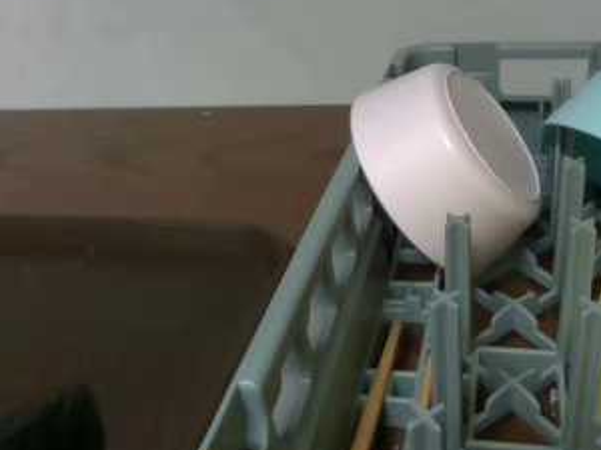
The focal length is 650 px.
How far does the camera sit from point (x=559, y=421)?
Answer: 27.1 cm
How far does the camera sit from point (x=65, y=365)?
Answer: 37.3 cm
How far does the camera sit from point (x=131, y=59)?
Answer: 65.1 cm
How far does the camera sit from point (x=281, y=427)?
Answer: 22.7 cm
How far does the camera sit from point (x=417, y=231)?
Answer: 30.4 cm
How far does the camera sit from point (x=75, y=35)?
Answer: 65.1 cm
